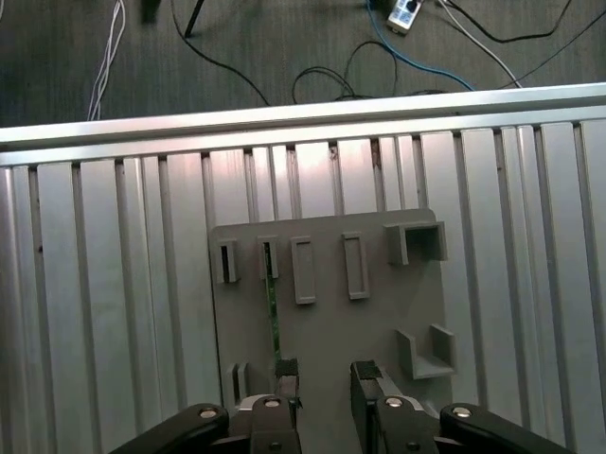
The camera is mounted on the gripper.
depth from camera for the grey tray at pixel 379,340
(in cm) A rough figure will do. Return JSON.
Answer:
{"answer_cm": 34}
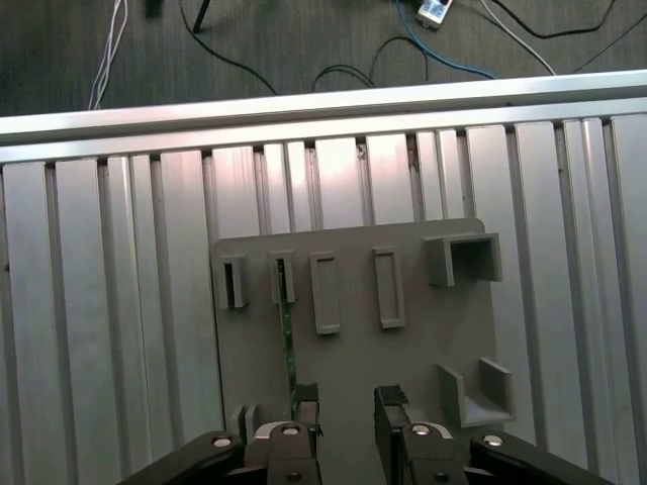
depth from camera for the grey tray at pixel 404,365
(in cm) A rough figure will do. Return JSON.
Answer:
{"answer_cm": 30}
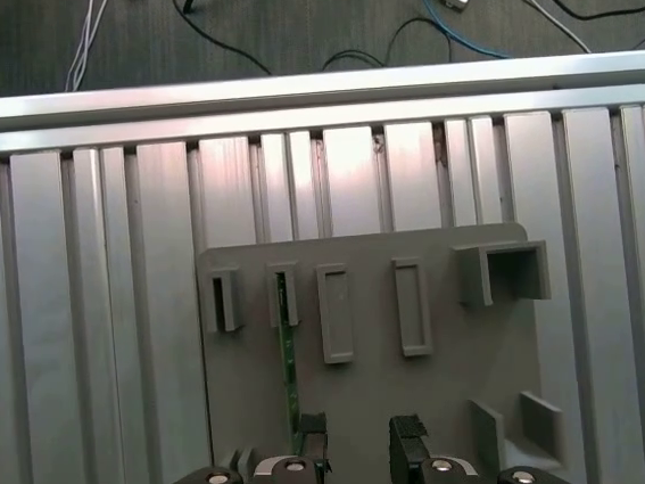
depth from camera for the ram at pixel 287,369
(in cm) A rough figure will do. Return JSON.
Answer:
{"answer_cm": 25}
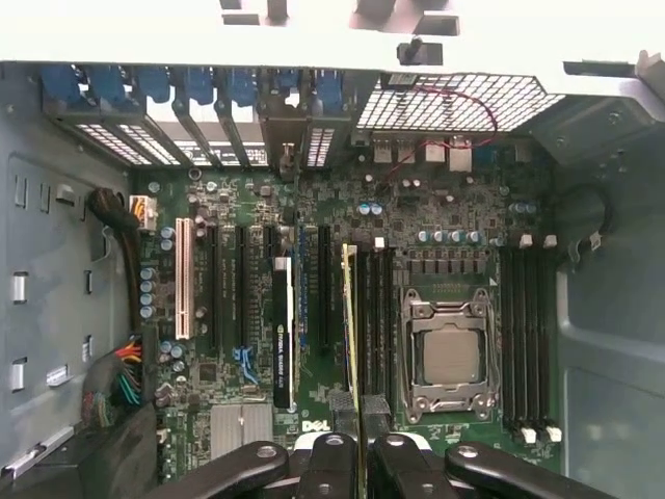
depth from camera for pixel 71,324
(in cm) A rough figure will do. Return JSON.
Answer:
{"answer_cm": 22}
